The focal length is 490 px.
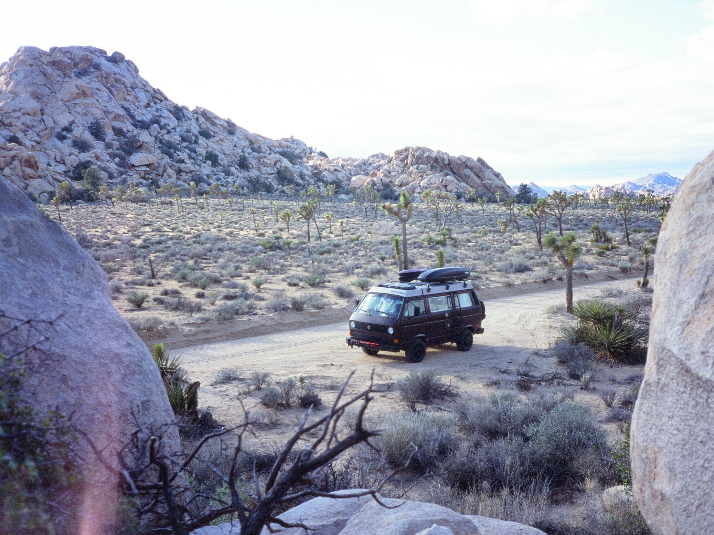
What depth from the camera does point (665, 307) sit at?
417 centimetres

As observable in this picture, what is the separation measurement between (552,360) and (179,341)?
11.4m

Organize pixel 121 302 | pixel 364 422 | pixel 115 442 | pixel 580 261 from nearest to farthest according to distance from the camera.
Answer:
pixel 115 442 < pixel 364 422 < pixel 121 302 < pixel 580 261

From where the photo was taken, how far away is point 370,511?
383cm

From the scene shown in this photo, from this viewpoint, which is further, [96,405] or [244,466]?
[244,466]

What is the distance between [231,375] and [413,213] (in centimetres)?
6006

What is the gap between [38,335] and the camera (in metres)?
3.76

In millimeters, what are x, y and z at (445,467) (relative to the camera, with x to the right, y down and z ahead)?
(1180, 2652, 6518)

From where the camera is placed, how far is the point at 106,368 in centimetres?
408

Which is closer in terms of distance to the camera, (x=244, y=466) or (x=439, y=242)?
(x=244, y=466)

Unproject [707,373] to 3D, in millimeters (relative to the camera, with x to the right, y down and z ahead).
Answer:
(2531, 767, 3499)

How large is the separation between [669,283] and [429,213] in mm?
66825

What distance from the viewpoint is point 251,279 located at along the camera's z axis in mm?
26311

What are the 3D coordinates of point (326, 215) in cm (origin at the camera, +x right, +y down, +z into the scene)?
(-328, -555, 5307)

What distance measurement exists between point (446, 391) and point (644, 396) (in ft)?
21.2

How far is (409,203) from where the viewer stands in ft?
96.3

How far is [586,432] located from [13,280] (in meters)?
7.29

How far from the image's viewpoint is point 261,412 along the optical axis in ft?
32.0

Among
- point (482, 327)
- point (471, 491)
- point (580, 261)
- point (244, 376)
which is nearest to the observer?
point (471, 491)

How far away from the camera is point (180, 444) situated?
15.6 ft

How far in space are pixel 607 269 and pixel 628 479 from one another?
2980cm

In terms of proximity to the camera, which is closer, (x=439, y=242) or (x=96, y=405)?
(x=96, y=405)

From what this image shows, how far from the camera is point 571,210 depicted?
3034 inches
